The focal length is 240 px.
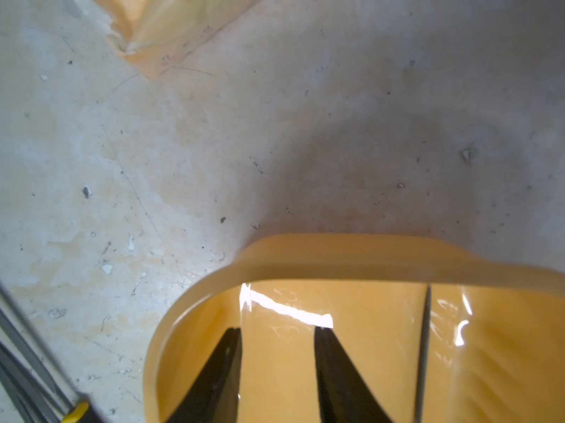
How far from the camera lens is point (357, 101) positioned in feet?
0.401

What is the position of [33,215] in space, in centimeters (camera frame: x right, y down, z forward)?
(-15.7, 0.3, 14.1)

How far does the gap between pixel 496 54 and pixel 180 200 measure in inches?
6.83

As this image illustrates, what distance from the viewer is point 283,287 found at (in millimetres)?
140

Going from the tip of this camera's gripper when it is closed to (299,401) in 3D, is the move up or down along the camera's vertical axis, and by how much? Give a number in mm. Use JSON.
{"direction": "down", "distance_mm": 66}

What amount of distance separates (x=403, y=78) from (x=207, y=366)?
0.144 meters

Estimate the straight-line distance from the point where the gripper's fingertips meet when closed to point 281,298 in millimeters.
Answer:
46

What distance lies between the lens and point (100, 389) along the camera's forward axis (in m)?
0.166

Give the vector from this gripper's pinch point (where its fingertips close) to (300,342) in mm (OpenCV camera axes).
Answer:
(15, 26, 52)

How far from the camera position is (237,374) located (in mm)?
93

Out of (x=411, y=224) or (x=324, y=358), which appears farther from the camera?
(x=411, y=224)

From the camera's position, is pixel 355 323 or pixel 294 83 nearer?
pixel 294 83

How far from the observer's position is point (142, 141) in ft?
0.425

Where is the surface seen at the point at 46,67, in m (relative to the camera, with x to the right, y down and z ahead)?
(-0.132, -0.075, 0.124)

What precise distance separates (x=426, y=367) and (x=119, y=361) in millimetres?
197

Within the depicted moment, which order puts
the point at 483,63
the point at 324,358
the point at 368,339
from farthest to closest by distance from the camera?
the point at 368,339 → the point at 483,63 → the point at 324,358

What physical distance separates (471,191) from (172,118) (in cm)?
16.3

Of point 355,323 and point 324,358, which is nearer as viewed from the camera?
point 324,358

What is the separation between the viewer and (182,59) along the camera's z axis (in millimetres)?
119

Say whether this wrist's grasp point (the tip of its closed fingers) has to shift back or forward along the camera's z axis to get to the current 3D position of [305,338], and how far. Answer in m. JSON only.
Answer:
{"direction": "forward", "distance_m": 0.051}

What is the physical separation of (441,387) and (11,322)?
0.929 feet

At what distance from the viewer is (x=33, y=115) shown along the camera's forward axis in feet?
0.423

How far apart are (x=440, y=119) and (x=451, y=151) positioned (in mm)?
17

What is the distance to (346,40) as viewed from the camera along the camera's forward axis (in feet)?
0.384

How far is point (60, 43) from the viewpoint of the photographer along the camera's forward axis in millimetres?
121

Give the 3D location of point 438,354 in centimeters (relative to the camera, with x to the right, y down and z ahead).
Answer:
(8.9, 7.7, 14.3)

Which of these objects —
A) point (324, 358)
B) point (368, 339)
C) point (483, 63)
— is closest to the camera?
point (324, 358)
